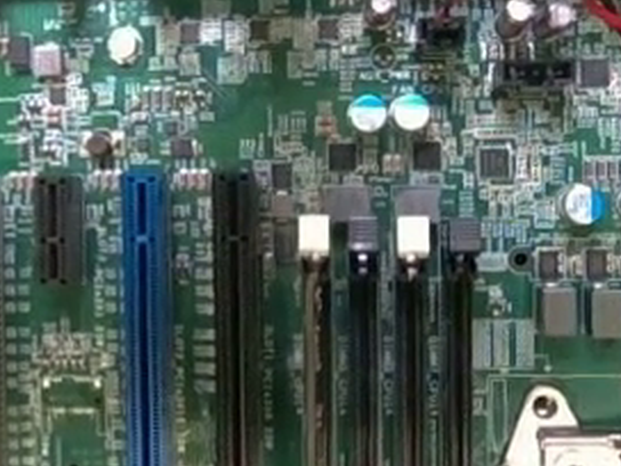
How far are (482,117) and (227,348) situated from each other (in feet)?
0.253

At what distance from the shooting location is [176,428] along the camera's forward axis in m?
0.210

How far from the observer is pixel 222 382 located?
0.203 metres

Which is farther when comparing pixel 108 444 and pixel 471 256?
pixel 108 444

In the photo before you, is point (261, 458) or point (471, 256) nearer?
point (471, 256)

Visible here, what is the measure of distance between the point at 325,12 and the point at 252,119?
30 millimetres

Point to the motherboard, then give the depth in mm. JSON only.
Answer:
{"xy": [202, 206], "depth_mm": 207}

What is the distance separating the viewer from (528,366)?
206mm

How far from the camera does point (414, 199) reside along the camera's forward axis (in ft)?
0.648

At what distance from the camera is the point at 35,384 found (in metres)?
0.211

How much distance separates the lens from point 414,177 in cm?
20.5

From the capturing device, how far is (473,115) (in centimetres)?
20.4

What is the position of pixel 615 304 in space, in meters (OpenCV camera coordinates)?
(0.065, 0.015, 0.199)

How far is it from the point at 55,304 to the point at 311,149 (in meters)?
0.071

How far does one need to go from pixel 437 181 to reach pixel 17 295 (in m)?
0.102

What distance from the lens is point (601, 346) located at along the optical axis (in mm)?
206

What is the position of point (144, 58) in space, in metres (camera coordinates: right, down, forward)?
(-0.039, -0.041, 0.206)
